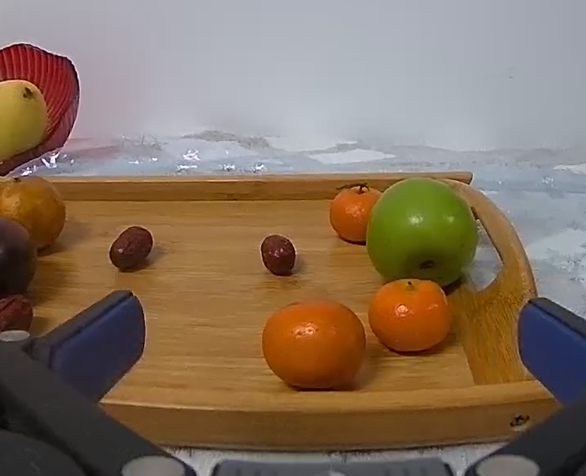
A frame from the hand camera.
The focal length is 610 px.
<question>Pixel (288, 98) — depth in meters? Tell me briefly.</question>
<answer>Around 0.706 m.</answer>
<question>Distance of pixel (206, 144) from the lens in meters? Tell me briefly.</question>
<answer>Depth: 0.646 m.</answer>
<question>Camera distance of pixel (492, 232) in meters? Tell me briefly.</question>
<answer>It's 0.310 m away.</answer>
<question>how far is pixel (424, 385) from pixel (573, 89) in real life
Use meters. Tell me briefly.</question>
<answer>Close to 0.532 m.</answer>
